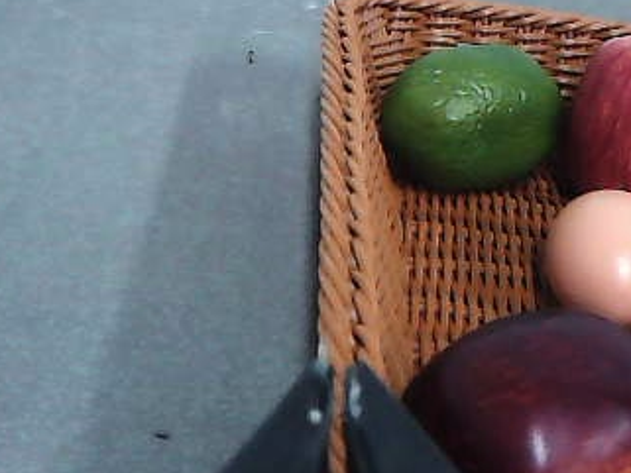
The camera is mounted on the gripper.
how about point (551, 430), is it farther than 10 cm from the camera
[A] Yes
[B] No
Answer:
A
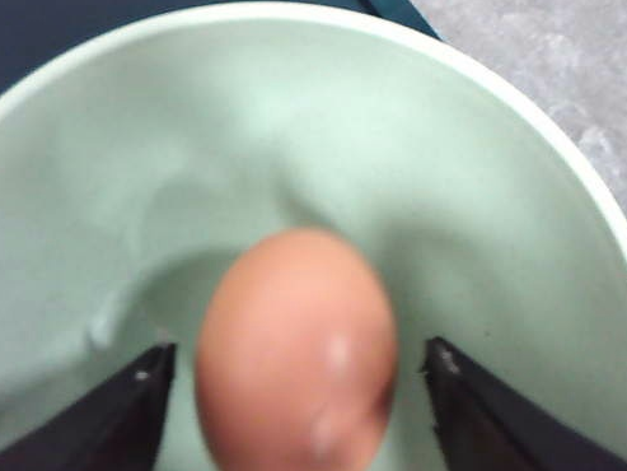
how about point (286, 31), is it farther than 5 cm from the camera
[A] No
[B] Yes
Answer:
B
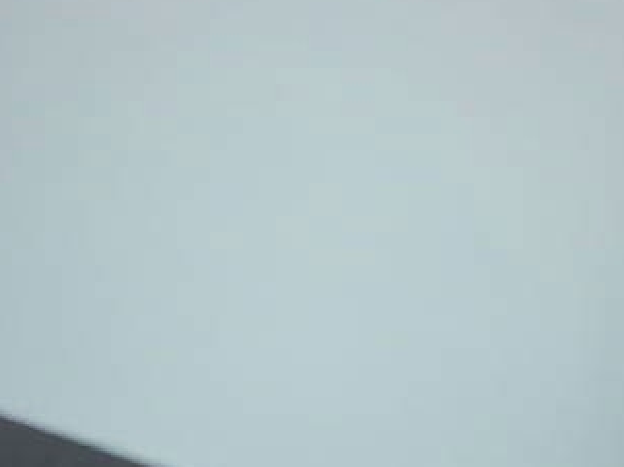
how about point (221, 11), is it farther than 50 cm from the camera
[A] Yes
[B] No
Answer:
A
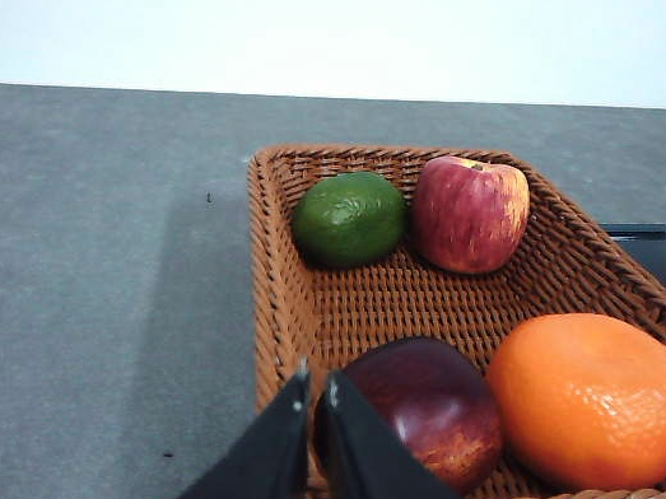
how about point (622, 163), is it farther than 120 cm from the camera
[A] Yes
[B] No
Answer:
B
